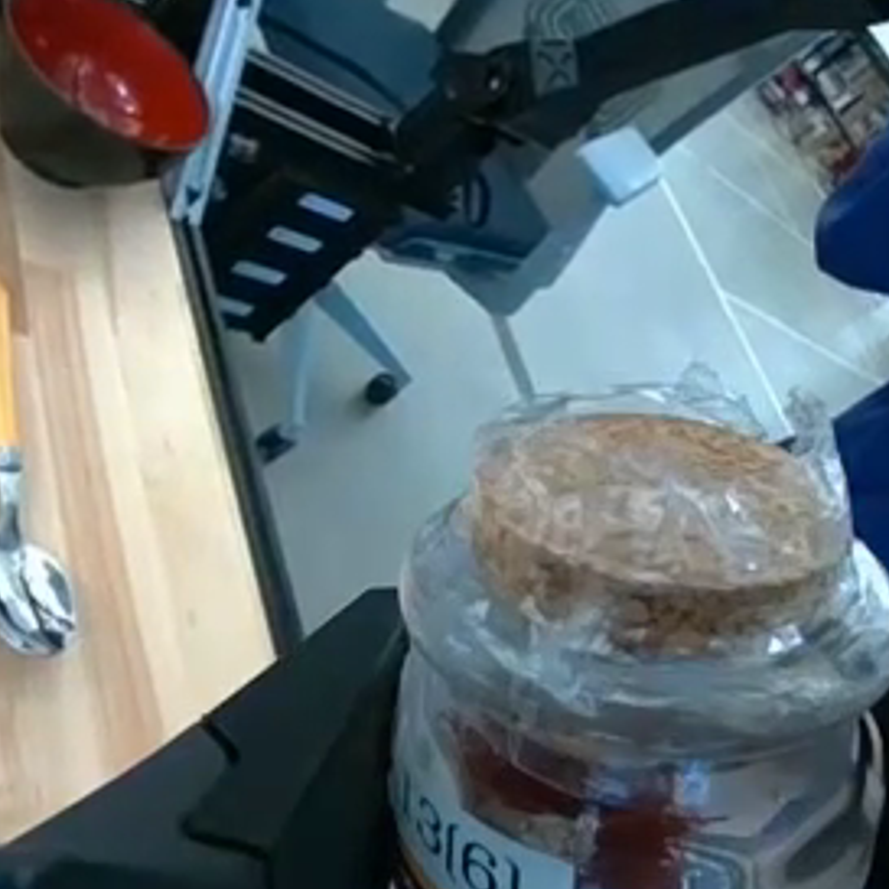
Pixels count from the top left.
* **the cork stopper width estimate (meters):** 0.027
